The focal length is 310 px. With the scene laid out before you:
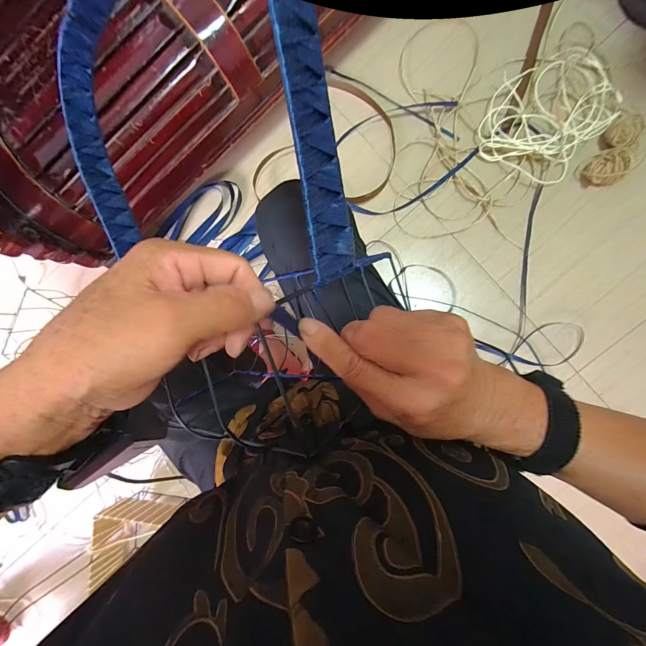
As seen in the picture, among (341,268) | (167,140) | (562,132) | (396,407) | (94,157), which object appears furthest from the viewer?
(562,132)

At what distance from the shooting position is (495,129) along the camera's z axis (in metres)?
0.802

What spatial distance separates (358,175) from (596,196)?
609 mm

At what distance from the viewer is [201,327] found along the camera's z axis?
5.80 inches

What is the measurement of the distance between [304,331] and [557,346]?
2.884 feet

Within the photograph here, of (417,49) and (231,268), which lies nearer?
(231,268)

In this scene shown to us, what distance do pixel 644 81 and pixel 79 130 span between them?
1272mm

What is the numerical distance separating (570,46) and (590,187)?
1.225ft

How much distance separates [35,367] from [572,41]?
126.9 cm

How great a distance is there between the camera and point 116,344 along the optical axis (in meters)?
0.132

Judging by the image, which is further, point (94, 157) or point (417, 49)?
point (417, 49)

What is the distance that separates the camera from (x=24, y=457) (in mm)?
147

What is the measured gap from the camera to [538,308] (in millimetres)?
821

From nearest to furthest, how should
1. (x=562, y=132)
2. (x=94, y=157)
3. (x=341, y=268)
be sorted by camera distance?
(x=341, y=268) < (x=94, y=157) < (x=562, y=132)

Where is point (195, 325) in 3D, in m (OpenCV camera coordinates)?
(-0.060, 0.001, 0.144)

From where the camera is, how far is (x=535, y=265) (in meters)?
0.821

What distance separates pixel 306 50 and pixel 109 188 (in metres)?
0.386

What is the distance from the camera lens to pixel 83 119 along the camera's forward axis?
411 mm

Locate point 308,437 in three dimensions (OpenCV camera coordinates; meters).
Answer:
(-0.014, 0.107, 0.290)

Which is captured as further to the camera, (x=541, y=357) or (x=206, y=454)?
(x=541, y=357)

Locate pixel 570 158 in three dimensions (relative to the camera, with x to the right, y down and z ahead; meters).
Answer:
(0.631, -0.418, 0.787)

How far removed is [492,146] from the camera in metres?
0.799

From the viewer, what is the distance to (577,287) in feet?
2.685
